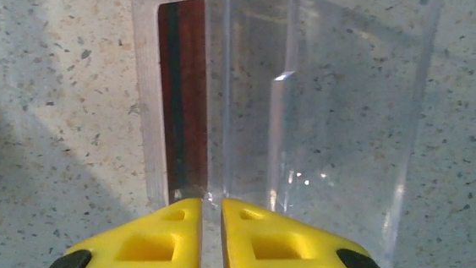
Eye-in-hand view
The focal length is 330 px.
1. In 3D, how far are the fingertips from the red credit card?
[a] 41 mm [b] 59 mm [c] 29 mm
[b] 59 mm
